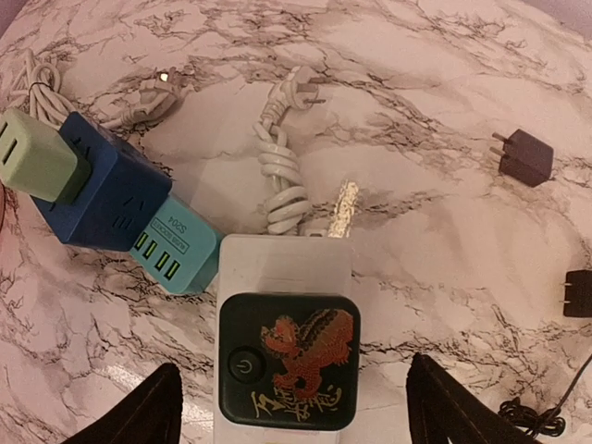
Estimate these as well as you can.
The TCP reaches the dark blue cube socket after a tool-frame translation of 3.5 inches left, 1.3 inches up and 3.5 inches forward.
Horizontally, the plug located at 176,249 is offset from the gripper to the left.
